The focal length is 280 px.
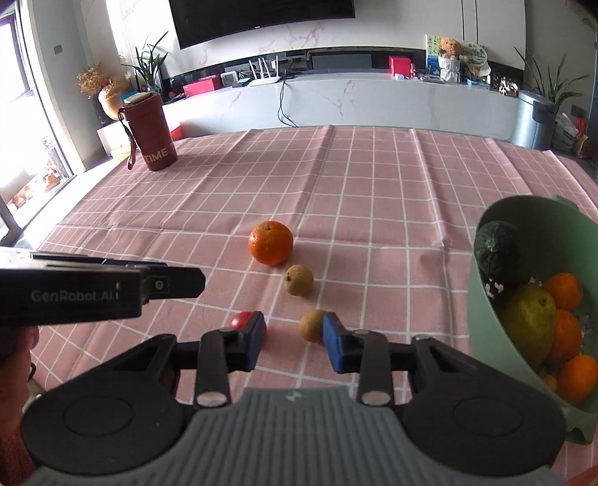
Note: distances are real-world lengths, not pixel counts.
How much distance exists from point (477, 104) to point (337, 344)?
1.803 m

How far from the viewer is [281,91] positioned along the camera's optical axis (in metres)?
1.496

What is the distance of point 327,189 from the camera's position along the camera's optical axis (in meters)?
0.362

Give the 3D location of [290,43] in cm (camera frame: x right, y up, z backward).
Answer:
(-2.7, 135.5, -146.1)

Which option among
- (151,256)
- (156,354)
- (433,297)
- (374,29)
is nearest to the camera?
(156,354)

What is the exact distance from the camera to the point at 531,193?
298mm

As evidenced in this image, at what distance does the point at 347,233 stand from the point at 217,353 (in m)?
0.231

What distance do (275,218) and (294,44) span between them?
173.2cm

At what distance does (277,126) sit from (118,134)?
1394 millimetres

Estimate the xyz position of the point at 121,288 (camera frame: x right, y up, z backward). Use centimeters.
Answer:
(-6.7, -1.4, -9.3)

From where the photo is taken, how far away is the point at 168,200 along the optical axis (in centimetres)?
41.0

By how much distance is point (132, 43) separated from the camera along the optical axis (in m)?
1.473

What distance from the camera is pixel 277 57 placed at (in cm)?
154.4

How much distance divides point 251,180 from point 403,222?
0.232 meters

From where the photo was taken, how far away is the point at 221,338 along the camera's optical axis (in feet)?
0.296

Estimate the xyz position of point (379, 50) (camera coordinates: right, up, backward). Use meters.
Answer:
(0.547, 1.305, -1.413)

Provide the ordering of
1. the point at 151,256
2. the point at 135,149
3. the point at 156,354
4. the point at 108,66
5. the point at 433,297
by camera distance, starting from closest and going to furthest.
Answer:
the point at 156,354, the point at 433,297, the point at 151,256, the point at 135,149, the point at 108,66

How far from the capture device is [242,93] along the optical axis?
60.98 inches

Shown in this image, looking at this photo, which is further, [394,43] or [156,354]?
[394,43]

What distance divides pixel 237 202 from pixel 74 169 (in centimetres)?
271.8

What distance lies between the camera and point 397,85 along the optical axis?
131.6 cm

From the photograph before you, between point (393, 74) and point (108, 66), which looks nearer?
point (393, 74)

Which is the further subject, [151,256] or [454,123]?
[454,123]
